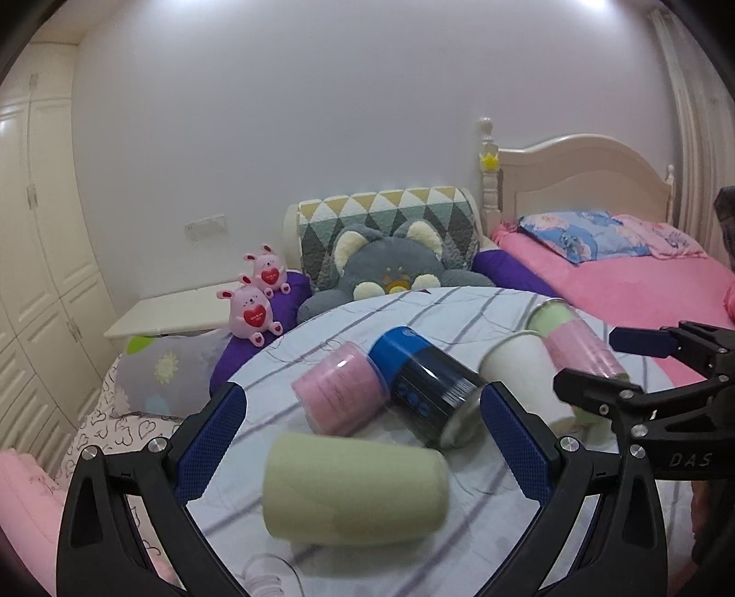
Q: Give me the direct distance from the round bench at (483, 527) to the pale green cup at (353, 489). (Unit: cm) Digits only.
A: 10.8
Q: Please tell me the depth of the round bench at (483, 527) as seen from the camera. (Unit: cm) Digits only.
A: 13.8
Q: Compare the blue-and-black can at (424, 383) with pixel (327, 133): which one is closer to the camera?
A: blue-and-black can at (424, 383)
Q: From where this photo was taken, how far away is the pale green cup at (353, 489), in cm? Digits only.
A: 12.8
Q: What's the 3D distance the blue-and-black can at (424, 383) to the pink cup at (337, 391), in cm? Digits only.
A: 7.1
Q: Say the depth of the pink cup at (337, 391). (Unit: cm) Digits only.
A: 22.5
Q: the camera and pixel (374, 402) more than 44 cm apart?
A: no
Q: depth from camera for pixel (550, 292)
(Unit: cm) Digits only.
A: 67.2
